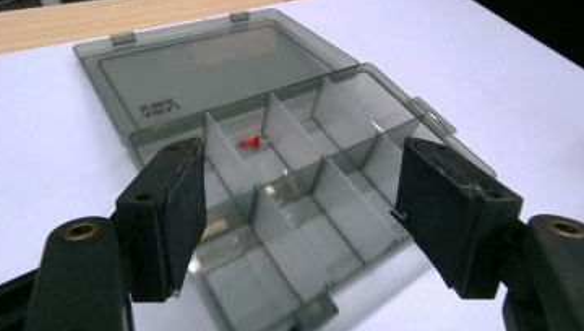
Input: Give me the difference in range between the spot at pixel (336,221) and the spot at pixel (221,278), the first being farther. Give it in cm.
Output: 3.2 cm.
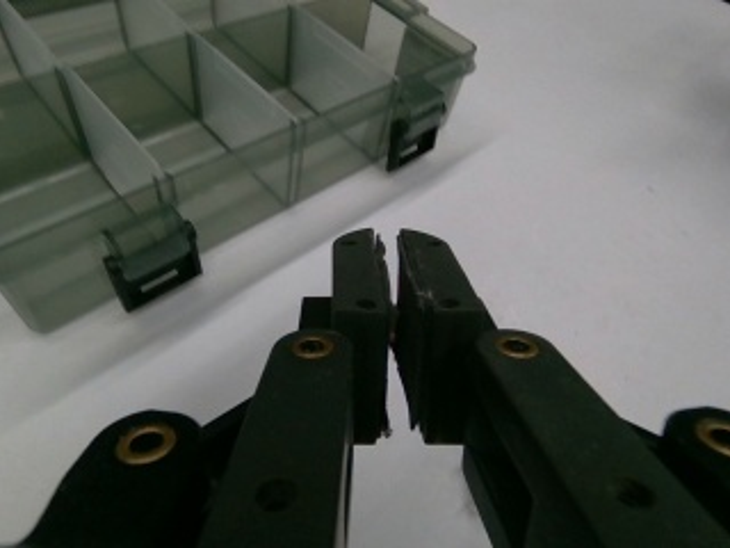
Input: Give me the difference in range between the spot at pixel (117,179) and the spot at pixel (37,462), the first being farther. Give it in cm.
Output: 4.8 cm.
